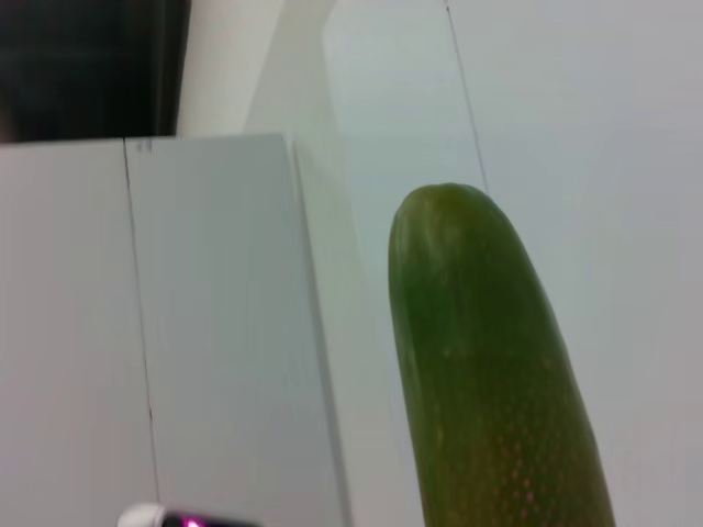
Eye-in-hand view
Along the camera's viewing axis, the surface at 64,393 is 1.41 meters out.
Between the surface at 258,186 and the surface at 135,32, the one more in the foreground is the surface at 258,186.
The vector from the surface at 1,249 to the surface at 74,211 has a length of 0.17 meters.
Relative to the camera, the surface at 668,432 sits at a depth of 0.52 meters.
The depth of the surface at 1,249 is 1.45 meters.
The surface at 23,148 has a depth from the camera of 1.52 meters.
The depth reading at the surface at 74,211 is 1.50 meters.
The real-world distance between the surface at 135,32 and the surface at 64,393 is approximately 3.10 meters.
